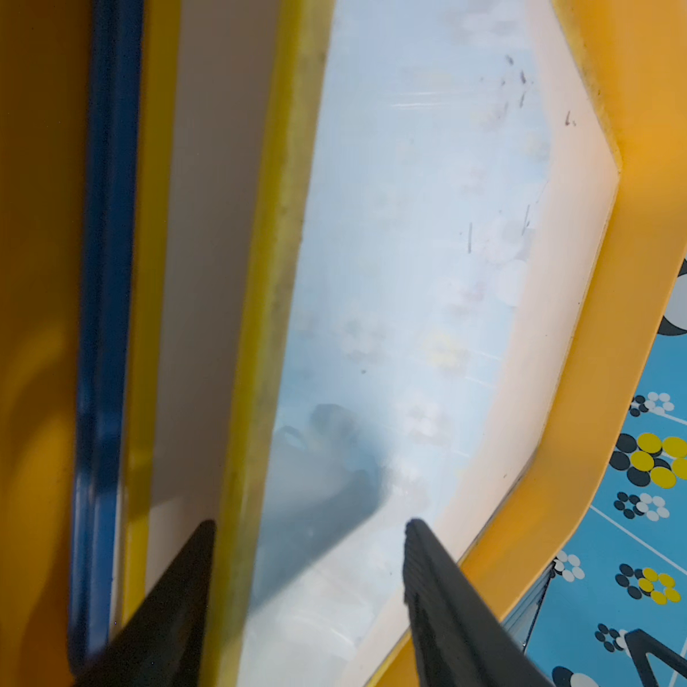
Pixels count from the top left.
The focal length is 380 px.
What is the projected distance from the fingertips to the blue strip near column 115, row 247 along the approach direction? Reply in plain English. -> 2.3 cm ahead.
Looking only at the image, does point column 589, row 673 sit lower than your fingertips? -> Yes.
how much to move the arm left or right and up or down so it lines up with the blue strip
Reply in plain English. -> 4.3 cm to the left and 6.3 cm up, then it's aligned.
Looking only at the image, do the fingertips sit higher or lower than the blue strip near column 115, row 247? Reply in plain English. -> In the image, the fingertips appear lower than the blue strip near column 115, row 247.
